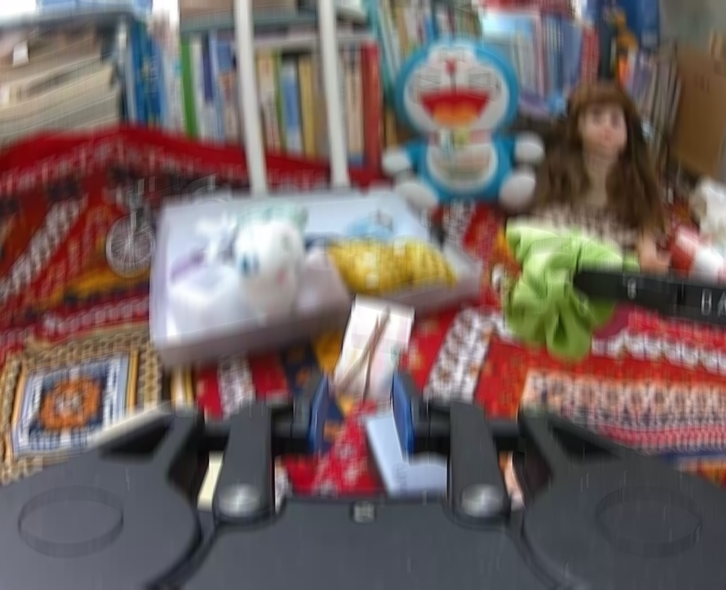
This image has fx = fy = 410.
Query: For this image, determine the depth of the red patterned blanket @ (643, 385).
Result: 29 centimetres
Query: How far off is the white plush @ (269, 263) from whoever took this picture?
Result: 30 centimetres
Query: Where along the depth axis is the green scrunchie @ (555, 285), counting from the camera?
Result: 19 centimetres
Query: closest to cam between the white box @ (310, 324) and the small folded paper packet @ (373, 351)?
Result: the small folded paper packet
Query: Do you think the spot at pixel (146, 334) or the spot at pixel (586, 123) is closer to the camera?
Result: the spot at pixel (146, 334)
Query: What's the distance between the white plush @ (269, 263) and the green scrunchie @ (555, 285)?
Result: 20 centimetres
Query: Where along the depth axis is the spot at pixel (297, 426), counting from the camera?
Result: 10 centimetres
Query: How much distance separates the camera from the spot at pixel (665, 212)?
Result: 43 centimetres
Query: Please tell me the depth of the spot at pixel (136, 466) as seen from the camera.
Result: 6 centimetres
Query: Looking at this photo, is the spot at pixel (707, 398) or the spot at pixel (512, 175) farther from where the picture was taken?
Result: the spot at pixel (512, 175)
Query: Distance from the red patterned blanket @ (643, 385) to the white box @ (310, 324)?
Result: 29 centimetres
